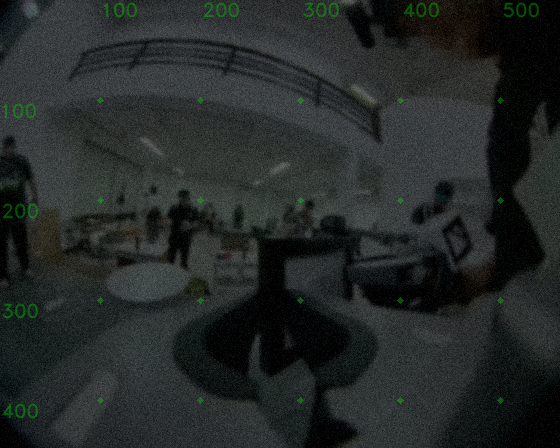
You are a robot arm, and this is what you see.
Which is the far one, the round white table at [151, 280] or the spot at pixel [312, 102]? the spot at pixel [312, 102]
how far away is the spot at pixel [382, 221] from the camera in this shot 2.64 meters
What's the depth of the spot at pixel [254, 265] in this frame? 1.83 meters
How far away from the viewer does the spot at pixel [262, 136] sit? 2.64 meters
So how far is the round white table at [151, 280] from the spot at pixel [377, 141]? 4.23 meters
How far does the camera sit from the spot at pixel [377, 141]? 2.68 meters
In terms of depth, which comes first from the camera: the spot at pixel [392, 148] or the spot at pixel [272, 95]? the spot at pixel [272, 95]
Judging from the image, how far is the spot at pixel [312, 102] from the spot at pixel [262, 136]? 1.13 meters
